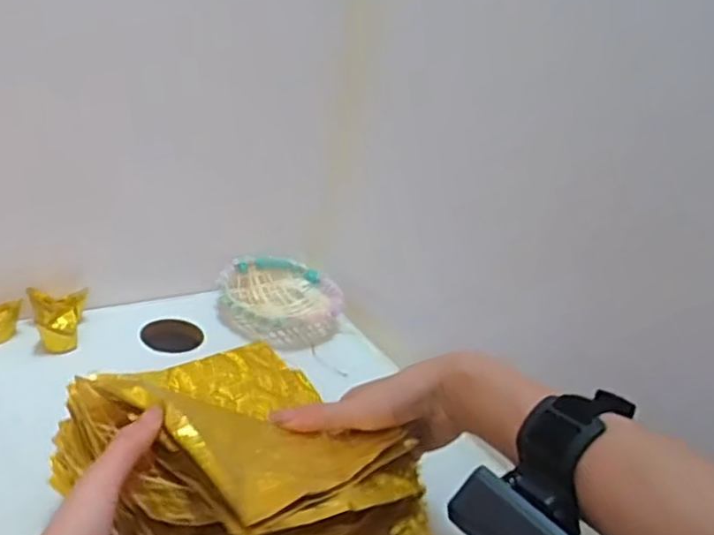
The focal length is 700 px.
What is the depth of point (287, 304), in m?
0.695
